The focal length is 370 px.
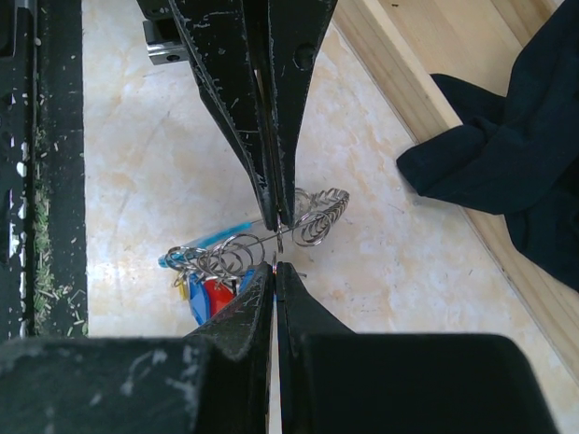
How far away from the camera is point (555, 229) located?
0.33 metres

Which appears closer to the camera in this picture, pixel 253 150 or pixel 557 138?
pixel 253 150

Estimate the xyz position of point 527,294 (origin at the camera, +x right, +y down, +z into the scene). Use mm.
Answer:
(246, 80, 376)

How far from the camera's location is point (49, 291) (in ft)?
0.95

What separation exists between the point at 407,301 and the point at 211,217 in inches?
7.96

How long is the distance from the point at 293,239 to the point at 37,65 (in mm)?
275

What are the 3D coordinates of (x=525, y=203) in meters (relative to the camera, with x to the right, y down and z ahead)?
(0.208, -0.012, 0.321)

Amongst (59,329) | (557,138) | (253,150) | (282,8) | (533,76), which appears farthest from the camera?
(533,76)

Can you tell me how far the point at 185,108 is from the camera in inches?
13.17

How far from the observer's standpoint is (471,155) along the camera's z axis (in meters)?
0.33

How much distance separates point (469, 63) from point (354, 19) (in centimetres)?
16.0

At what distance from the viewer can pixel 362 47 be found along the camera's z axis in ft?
1.25

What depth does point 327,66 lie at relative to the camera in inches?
15.13

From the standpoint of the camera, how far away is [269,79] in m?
0.13

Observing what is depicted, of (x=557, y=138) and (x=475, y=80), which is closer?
(x=557, y=138)

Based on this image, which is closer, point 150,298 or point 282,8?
point 282,8

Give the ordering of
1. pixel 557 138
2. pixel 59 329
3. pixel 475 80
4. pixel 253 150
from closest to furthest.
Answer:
pixel 253 150 < pixel 59 329 < pixel 557 138 < pixel 475 80

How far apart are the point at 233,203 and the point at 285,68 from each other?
0.21m

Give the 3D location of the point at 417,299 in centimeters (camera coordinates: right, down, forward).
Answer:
(12.5, 8.0, 35.7)

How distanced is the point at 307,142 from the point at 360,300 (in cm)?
15.9

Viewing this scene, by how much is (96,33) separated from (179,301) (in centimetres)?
25.1

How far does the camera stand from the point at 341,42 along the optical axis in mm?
395

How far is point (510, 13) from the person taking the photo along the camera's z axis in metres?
0.45
